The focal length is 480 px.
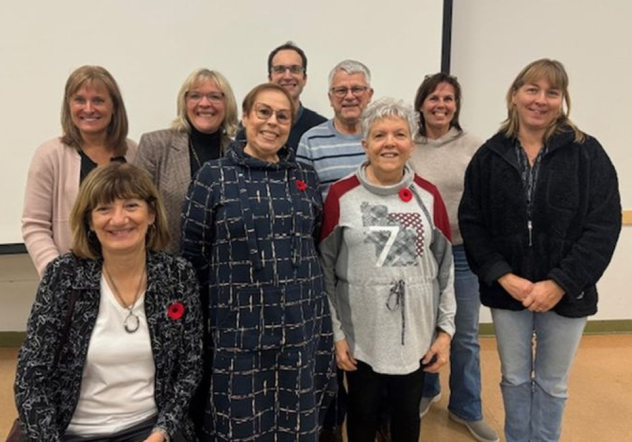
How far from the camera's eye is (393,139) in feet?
5.01

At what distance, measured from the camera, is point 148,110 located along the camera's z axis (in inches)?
108

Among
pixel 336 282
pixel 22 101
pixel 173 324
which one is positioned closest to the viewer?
pixel 173 324

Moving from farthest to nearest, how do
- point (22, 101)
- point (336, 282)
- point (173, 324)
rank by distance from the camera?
point (22, 101), point (336, 282), point (173, 324)

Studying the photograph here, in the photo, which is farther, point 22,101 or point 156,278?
point 22,101

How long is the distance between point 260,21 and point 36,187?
1.58 m

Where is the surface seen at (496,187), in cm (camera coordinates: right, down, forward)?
(64, -12, 167)

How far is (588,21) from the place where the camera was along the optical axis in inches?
118

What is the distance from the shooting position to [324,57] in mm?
2764

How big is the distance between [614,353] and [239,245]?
286 centimetres

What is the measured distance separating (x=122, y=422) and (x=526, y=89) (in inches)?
65.5

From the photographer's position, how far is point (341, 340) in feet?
5.34

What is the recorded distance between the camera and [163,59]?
2.66 m

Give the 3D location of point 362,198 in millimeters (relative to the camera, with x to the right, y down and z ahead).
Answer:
(152, -74, 1571)

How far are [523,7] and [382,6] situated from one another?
3.10ft

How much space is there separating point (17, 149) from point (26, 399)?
188cm

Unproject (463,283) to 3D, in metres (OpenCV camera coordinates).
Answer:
(0.67, 0.28, 2.15)

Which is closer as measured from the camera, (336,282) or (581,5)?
(336,282)

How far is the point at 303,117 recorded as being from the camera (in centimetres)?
226

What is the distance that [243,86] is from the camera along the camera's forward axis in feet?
9.12

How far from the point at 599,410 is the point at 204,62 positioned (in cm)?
285

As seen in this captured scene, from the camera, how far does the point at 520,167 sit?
5.42 ft
